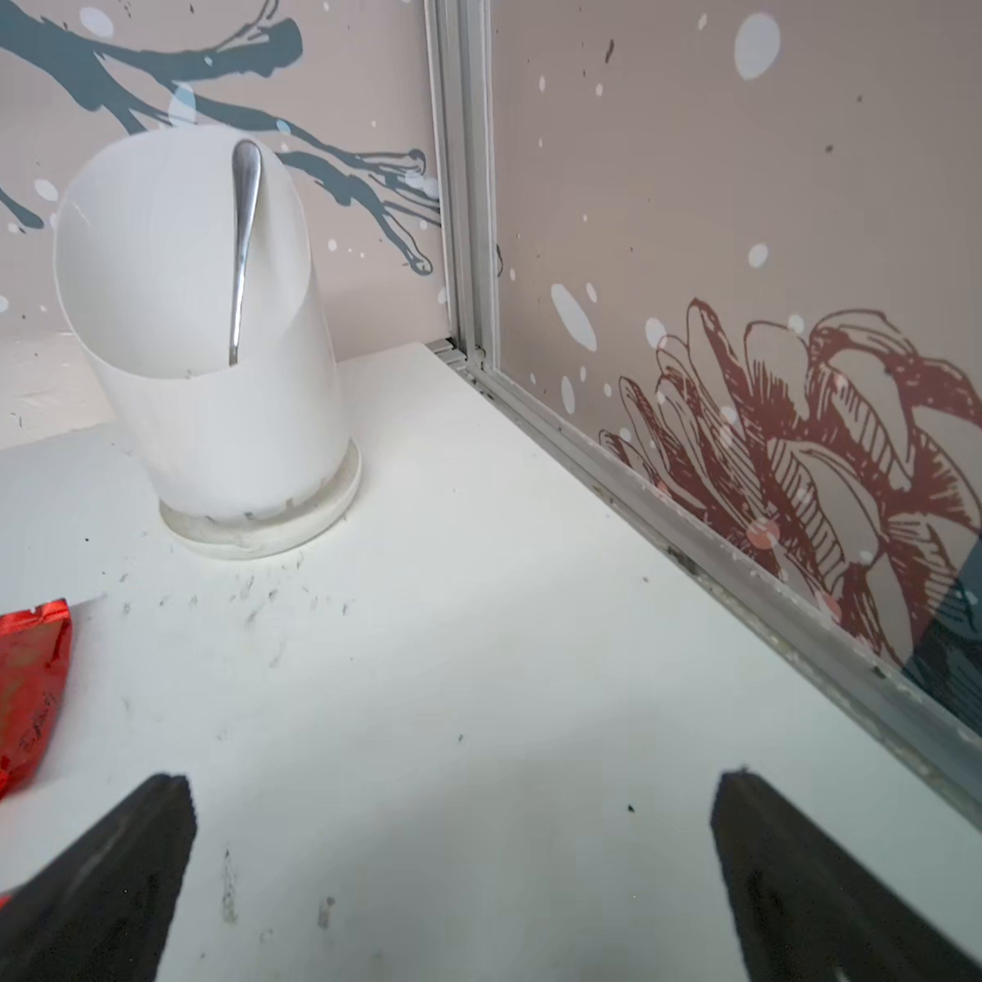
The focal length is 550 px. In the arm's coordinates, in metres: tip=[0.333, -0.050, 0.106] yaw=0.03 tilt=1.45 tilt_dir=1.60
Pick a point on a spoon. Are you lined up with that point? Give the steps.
Spoon: at (246, 177)
Where the gripper would land if lowered straight down: below the picture
Offset right in the picture ≈ -0.101 m
Offset up in the picture ≈ 0.262 m
Picture right, in the arm's axes = (cos(yaw), sin(yaw)) = (cos(0.03), sin(0.03)) = (1.000, 0.030)
Picture up, in the arm's axes = (-sin(yaw), cos(yaw)) = (-0.030, 1.000)
Move = offset right × picture right + offset up × picture up = -0.101 × (1.000, 0.030) + 0.262 × (-0.030, 1.000) = (-0.109, 0.259) m
Goal = tip + move = (0.333, -0.050) + (-0.109, 0.259) = (0.224, 0.209) m
Distance to move = √((-0.109)² + 0.259²) = 0.281 m
Lined up (within 0.02 m)? 0.281 ≥ 0.02, so no
